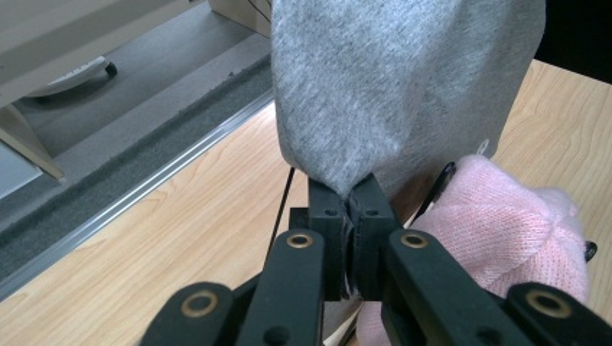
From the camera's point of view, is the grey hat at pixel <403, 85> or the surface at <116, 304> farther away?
The surface at <116, 304>
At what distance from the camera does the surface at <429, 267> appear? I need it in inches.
2.4 inches
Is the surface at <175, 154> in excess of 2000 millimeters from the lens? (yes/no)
No
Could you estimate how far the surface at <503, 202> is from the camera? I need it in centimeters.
12.4 centimeters
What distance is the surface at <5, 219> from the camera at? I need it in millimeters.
1081 millimeters
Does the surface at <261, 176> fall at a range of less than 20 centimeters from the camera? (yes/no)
No
